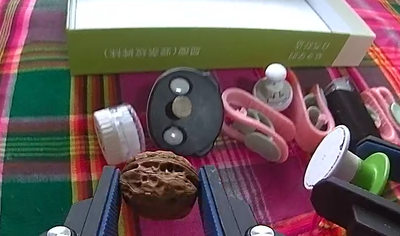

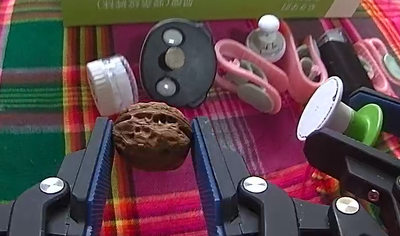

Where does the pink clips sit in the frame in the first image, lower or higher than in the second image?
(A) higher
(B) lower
(B) lower
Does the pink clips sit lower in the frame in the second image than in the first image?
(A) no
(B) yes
(A) no
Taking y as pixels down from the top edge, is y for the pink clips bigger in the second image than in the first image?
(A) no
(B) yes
(A) no
